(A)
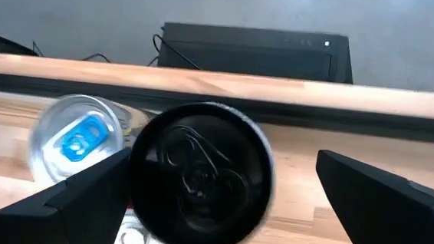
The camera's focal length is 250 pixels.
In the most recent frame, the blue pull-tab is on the left.
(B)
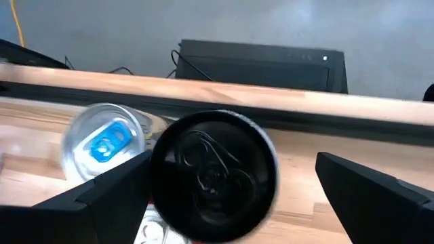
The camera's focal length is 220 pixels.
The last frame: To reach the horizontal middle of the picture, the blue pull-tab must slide right.
